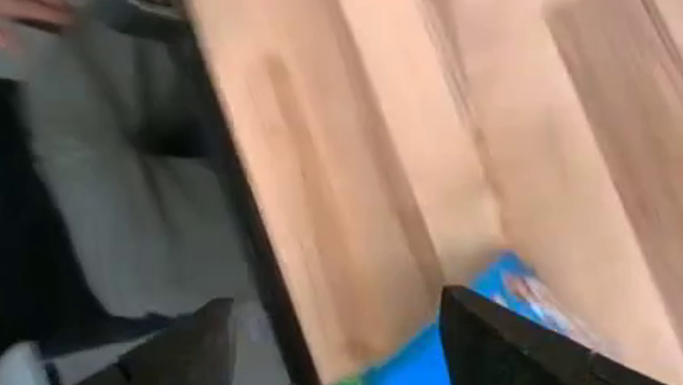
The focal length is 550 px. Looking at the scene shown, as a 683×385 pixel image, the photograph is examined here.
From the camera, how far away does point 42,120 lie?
25.62 inches

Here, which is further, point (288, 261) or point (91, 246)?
point (91, 246)

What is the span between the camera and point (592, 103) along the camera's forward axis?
0.856ft

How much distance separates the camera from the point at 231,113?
346 millimetres

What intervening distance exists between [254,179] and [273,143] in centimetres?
2.6

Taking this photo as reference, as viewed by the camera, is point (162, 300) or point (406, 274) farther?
point (162, 300)

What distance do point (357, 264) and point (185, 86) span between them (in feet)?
0.541

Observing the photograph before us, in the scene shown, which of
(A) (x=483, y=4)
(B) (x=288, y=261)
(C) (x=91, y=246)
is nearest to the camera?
(A) (x=483, y=4)

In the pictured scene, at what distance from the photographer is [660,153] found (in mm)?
251

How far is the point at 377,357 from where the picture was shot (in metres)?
0.313

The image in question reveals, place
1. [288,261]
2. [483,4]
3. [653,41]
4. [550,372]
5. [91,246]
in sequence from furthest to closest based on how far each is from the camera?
[91,246]
[288,261]
[483,4]
[653,41]
[550,372]

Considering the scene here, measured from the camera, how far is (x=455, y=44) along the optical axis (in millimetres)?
285

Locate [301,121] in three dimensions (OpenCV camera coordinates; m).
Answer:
(-0.024, -0.042, 0.325)

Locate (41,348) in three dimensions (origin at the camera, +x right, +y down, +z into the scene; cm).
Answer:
(-43.7, 22.8, 74.2)

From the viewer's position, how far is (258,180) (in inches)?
13.41

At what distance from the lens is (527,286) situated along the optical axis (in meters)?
0.241

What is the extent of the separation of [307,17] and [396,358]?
0.691ft

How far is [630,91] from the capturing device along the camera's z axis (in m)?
0.255

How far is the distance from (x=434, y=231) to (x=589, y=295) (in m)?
0.078

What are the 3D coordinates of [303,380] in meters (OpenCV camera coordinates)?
(-0.024, 0.117, 0.334)

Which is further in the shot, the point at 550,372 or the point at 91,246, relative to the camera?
the point at 91,246

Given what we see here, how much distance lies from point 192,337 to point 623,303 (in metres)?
0.236

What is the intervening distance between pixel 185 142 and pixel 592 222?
54.9cm
